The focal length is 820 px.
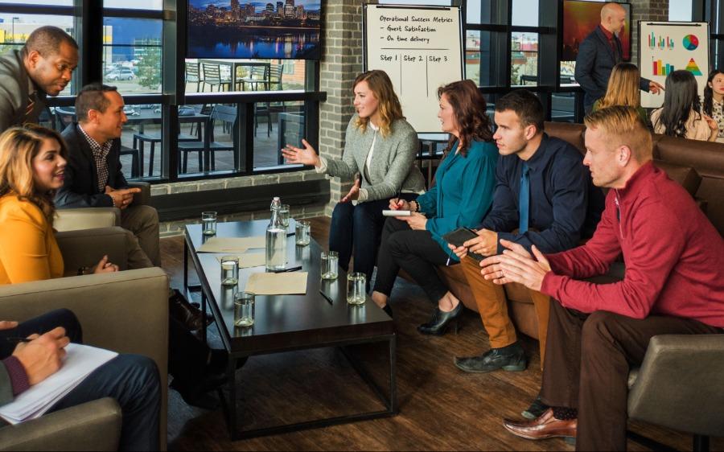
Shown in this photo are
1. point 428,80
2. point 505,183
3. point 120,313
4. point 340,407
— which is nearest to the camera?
point 120,313

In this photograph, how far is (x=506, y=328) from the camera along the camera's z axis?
3.78 metres

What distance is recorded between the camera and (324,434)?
3.11 metres

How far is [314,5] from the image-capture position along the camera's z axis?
6.73 m

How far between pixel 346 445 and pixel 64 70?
2.50 m

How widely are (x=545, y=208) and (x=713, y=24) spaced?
8078mm

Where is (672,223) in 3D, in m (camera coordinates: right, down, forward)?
(0.99, -0.01, 2.63)

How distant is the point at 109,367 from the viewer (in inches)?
90.7

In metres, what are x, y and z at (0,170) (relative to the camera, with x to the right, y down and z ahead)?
(-1.26, -0.19, 2.84)

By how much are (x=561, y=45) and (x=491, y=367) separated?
17.9 ft

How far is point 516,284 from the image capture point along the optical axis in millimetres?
3768

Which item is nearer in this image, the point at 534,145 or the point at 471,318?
the point at 534,145

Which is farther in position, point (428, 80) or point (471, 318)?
point (428, 80)

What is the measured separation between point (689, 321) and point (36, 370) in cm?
203

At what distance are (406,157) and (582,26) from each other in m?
4.71

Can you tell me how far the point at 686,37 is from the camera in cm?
873

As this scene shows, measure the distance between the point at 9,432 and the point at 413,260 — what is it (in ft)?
8.25

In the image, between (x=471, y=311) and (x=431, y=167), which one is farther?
(x=431, y=167)

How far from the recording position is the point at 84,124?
439 centimetres

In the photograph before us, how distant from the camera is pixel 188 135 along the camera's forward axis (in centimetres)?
650

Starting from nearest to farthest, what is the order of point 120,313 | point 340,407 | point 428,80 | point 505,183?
1. point 120,313
2. point 340,407
3. point 505,183
4. point 428,80

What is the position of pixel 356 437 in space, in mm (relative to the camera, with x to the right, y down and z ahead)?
(-20, 798, 3084)

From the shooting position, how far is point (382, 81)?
4586mm
